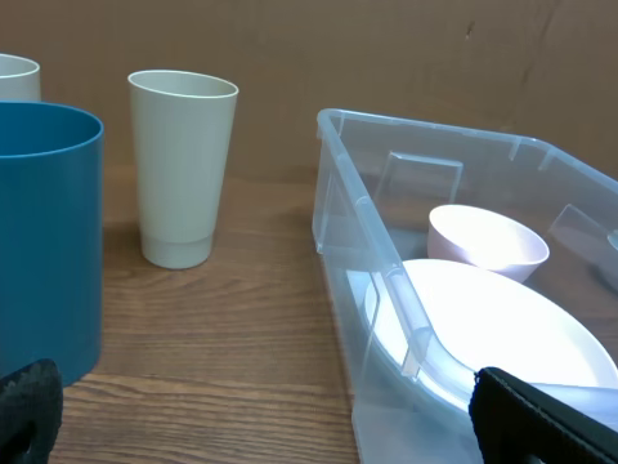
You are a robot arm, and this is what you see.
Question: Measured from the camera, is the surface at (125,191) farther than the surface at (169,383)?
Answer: yep

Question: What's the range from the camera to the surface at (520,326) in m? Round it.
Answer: roughly 0.37m

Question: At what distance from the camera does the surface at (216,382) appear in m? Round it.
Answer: roughly 0.29m

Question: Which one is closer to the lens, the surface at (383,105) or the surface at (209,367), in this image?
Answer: the surface at (209,367)

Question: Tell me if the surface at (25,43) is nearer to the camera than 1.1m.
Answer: yep

